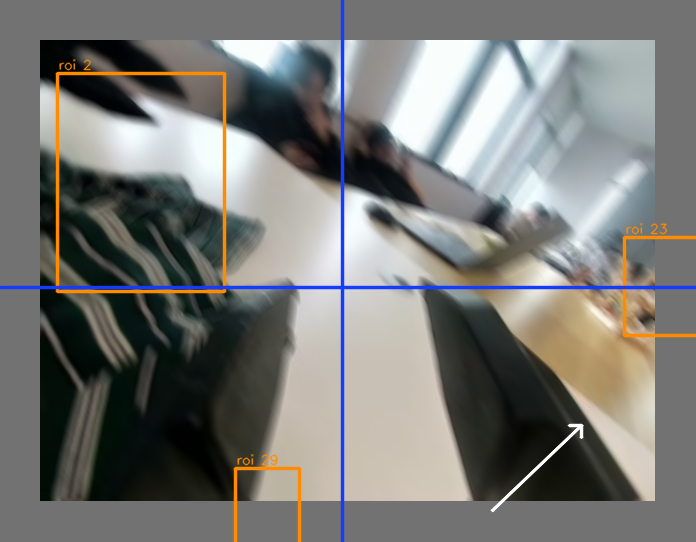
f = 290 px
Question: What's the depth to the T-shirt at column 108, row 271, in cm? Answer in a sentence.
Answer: The camera's distance to the T-shirt at column 108, row 271 comes out to 20.4 centimeters.

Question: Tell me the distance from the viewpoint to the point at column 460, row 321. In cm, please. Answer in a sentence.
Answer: Looking through the camera, the point at column 460, row 321 is about 7.1 centimeters away.

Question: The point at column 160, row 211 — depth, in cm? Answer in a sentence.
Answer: From the lens, the point at column 160, row 211 is about 29.5 centimeters away.

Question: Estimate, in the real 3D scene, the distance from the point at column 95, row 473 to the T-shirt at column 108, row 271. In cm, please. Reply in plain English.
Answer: Straight-line distance, the point at column 95, row 473 to the T-shirt at column 108, row 271: 14.0 centimeters.

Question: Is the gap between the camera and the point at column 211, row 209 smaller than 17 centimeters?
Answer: no

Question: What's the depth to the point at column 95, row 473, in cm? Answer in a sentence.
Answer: In camera coordinates, the point at column 95, row 473 has a depth of 11.6 centimeters.

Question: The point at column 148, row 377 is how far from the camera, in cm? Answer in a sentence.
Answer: Measured from the camera, the point at column 148, row 377 is 16.1 centimeters away.

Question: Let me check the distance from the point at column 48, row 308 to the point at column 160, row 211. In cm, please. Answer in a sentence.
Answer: The point at column 160, row 211 lies at a distance from the point at column 48, row 308 of about 15.8 centimeters.

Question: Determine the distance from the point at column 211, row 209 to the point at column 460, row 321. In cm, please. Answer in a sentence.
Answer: As the crow flies, the point at column 211, row 209 to the point at column 460, row 321 is 35.0 centimeters.

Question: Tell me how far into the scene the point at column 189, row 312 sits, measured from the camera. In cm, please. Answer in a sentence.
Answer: The estimated depth of the point at column 189, row 312 from the camera is 21.2 centimeters.

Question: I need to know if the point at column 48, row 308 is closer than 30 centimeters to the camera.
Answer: yes

